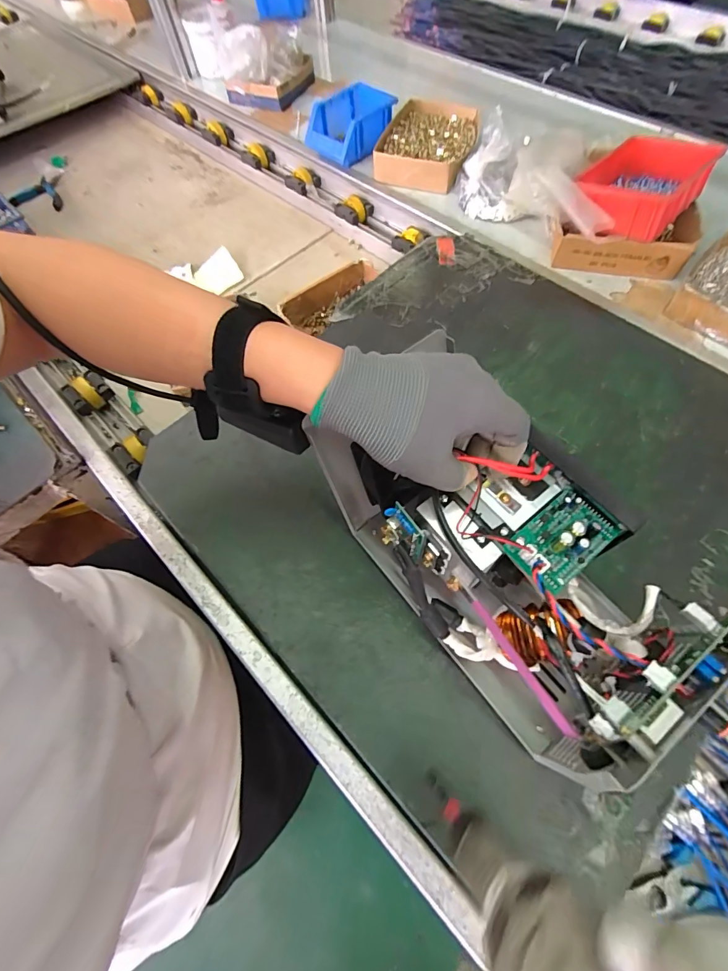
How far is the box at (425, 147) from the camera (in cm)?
78.8
